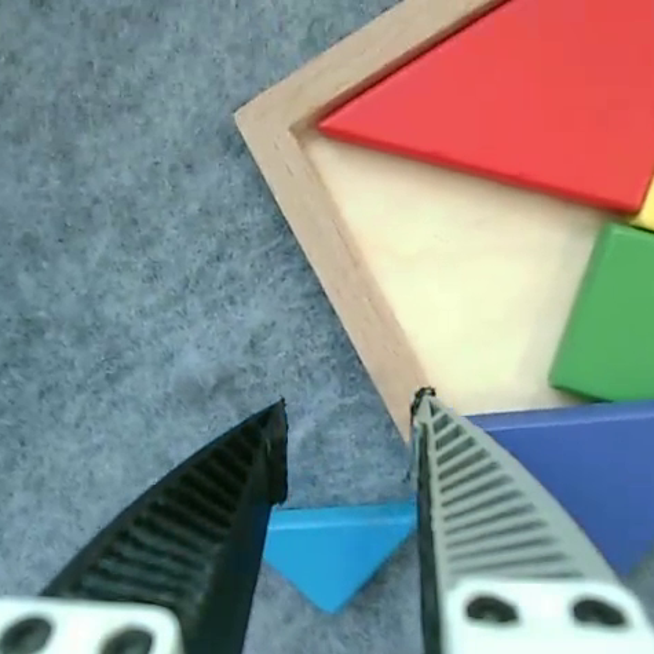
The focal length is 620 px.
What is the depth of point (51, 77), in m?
0.158
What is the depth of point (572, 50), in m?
0.123
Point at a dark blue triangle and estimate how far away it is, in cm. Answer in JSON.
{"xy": [610, 456], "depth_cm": 12.2}
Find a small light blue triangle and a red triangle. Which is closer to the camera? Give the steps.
Small light blue triangle: pixel (335, 550), depth ≈ 14.6 cm
Red triangle: pixel (541, 83), depth ≈ 12.5 cm
Comparison: 12.5 < 14.6
Closer: red triangle
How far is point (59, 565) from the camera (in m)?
0.171
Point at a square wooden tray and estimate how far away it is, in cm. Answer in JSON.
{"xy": [318, 229], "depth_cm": 13.8}
